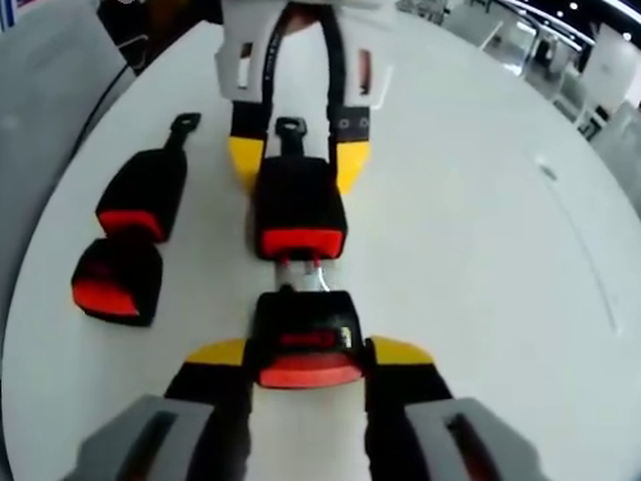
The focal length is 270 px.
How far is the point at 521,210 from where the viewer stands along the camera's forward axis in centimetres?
22.5

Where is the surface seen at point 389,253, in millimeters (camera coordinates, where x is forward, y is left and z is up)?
(174, -45, -9)

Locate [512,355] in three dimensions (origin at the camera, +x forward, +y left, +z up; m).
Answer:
(0.142, -0.135, -0.083)

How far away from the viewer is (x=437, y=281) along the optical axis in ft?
0.548

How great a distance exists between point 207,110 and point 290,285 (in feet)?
0.689

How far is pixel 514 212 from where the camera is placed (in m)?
0.222

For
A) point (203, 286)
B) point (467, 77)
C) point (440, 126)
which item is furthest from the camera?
point (467, 77)

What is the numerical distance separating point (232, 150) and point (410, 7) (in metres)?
5.202

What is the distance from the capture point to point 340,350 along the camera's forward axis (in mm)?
108

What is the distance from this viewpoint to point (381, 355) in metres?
0.095

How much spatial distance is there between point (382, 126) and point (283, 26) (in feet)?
0.567

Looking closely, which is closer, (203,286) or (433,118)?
(203,286)

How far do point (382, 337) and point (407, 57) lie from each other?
56.1 cm

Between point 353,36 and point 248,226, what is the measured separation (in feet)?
0.425

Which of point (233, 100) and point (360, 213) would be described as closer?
point (233, 100)

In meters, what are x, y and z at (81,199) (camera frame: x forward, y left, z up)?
(0.157, 0.196, 0.030)

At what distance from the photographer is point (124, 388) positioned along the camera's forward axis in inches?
3.95

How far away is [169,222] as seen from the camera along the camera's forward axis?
147 mm

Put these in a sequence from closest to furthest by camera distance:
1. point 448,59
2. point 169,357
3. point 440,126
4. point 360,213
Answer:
point 169,357
point 360,213
point 440,126
point 448,59

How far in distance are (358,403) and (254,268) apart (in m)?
0.095

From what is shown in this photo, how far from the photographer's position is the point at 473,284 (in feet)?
0.556

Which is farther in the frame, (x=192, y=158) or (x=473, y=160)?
(x=473, y=160)

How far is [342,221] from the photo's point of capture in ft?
0.474
